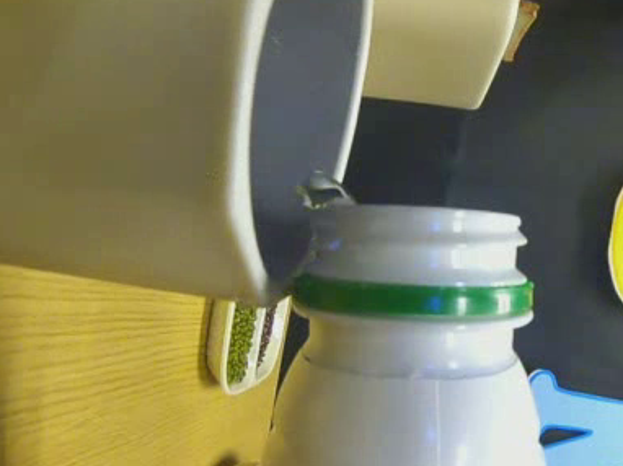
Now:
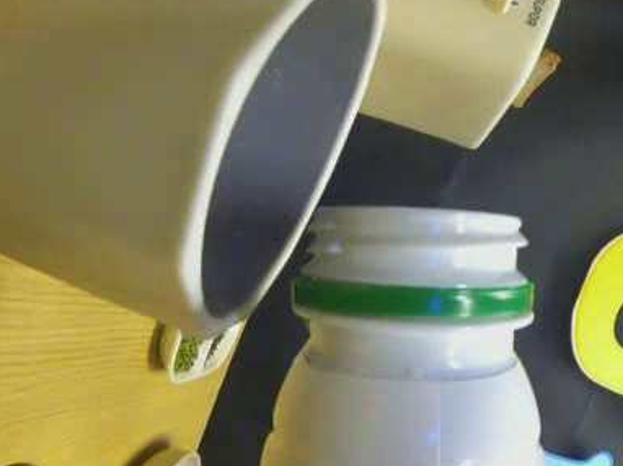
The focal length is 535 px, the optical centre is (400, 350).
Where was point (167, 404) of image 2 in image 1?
[227, 419]
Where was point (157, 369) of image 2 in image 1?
[210, 384]
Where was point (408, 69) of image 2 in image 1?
[392, 39]
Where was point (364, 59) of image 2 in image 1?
out of view
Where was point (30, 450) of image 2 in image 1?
out of view
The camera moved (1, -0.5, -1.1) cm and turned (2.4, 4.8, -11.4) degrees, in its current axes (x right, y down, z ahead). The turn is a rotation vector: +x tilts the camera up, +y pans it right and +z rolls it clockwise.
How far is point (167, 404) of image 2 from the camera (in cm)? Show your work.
In image 1: (227, 419)
Lens distortion: too large to triangulate
Depth ≈ 44.2 cm
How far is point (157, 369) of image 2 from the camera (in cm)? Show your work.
In image 1: (210, 384)
Lens distortion: too large to triangulate
Depth ≈ 39.2 cm
